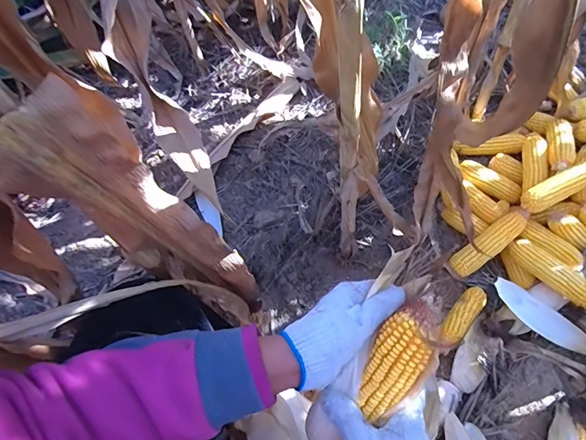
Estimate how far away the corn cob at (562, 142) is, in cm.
90.8
